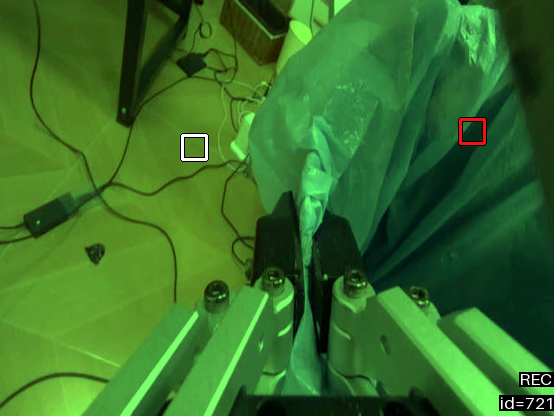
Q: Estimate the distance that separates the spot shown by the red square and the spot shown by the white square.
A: Around 48.0 inches.
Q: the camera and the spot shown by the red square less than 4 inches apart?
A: No.
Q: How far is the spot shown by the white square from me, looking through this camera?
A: Around 49.7 inches.
